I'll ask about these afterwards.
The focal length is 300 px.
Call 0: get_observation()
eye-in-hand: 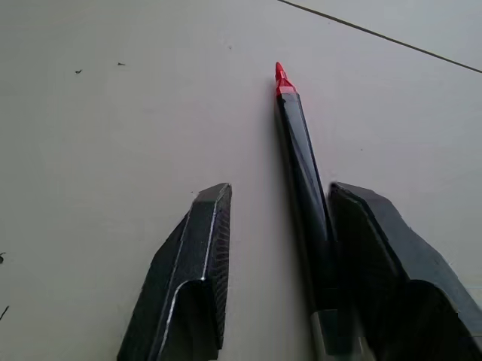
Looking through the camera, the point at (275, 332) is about 83 mm away.
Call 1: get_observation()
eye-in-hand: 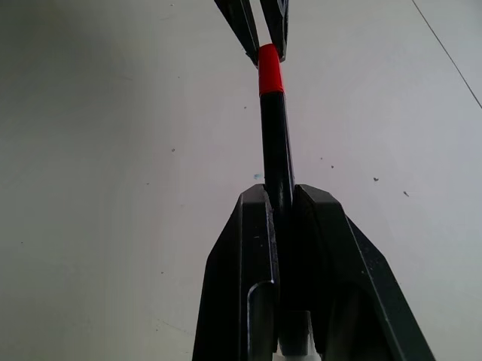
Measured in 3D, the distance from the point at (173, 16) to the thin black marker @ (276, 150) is 190 mm.
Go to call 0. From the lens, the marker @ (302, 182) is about 102 mm away.
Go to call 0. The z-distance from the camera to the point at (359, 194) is 81 mm.
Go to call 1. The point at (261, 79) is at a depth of 111 mm.
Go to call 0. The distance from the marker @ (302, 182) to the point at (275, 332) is 48 mm.
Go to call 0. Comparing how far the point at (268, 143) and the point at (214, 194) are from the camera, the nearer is the point at (214, 194).
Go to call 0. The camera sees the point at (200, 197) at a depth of 83 mm.
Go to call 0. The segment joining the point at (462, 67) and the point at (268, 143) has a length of 129 mm.
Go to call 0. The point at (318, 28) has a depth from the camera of 165 mm.
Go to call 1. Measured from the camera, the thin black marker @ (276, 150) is 96 mm away.
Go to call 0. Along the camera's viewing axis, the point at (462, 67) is 162 mm out.
